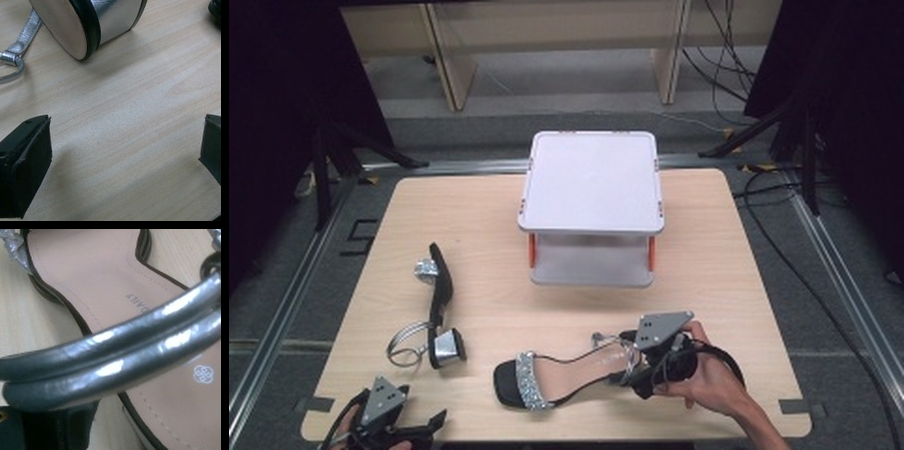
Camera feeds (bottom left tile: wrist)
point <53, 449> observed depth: 2.9 inches
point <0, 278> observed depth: 7.8 inches
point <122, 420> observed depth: 5.5 inches
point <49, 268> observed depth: 7.1 inches
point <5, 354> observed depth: 6.6 inches
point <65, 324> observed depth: 6.8 inches
